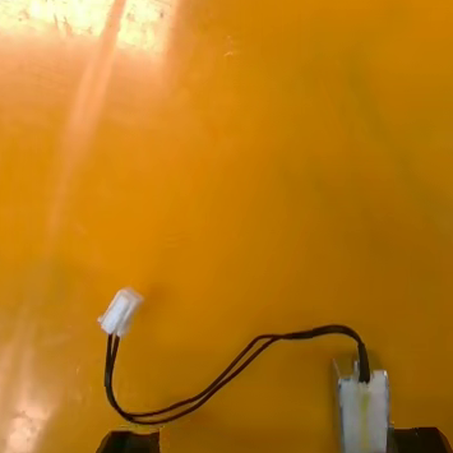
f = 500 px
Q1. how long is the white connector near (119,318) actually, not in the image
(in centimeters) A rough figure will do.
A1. Around 1 centimeter long.

